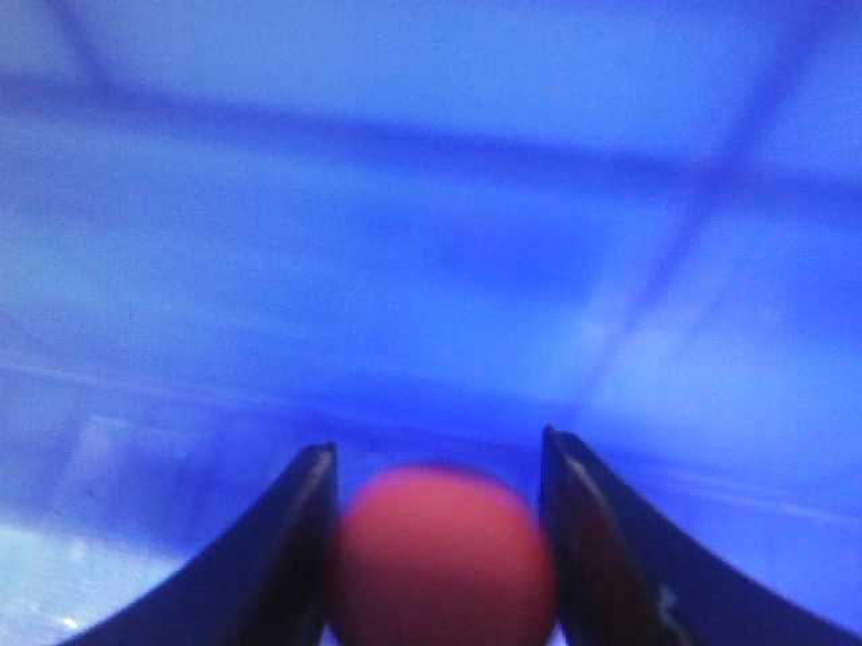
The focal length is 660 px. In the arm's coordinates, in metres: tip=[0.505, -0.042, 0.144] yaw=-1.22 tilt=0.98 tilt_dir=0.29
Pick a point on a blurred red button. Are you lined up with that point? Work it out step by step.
Blurred red button: pixel (442, 559)
Where the gripper would land if it went straight down: (443, 489)
Gap right in the image ≈ -0.002 m
Gap up in the image ≈ -0.015 m
Image right, in the arm's axes = (cos(yaw), sin(yaw)) = (cos(-1.22), sin(-1.22)) = (0.344, -0.939)
Image up, in the arm's axes = (-sin(yaw), cos(yaw)) = (0.939, 0.344)
Move = gap right × image right + gap up × image up = -0.002 × (0.344, -0.939) + (-0.015) × (0.939, 0.344) = (-0.015, -0.003) m
Goal = tip + move = (0.505, -0.042) + (-0.015, -0.003) = (0.490, -0.045) m
Distance to move = √((-0.015)² + (-0.003)²) = 0.015 m
Lined up (within 0.02 m)? 0.015 < 0.02, so yes
